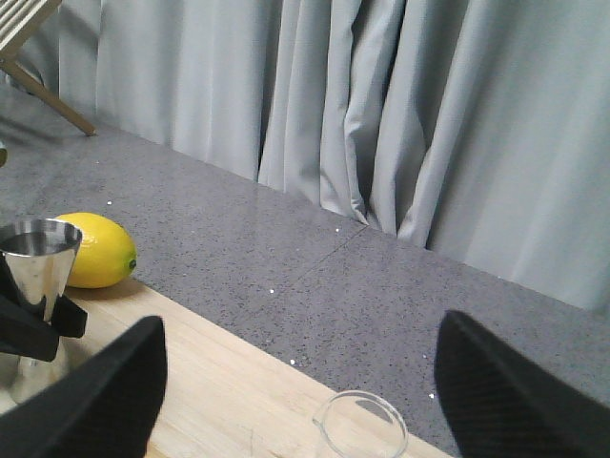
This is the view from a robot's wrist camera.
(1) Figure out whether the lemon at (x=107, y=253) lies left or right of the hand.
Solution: That's left.
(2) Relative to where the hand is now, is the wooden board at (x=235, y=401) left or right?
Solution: Left, I think.
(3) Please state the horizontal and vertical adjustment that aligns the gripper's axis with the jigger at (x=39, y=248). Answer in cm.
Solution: Move 16.1 centimeters to the left and 4.6 centimeters down.
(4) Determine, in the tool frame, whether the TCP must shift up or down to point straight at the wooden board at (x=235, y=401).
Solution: Go down.
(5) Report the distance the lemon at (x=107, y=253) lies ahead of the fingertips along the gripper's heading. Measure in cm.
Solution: Around 25.7 centimeters forward.
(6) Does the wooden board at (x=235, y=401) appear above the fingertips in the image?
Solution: No.
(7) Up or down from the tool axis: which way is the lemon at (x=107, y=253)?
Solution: In the tool frame, pointing straight at the lemon at (x=107, y=253) requires the gripper to move down.
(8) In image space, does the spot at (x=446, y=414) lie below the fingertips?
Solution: Yes.
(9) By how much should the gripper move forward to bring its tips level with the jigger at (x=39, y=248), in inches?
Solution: About 6.5 inches along the axis.
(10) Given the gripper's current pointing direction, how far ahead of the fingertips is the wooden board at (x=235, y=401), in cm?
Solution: Roughly 16.9 centimeters ahead of the tips.
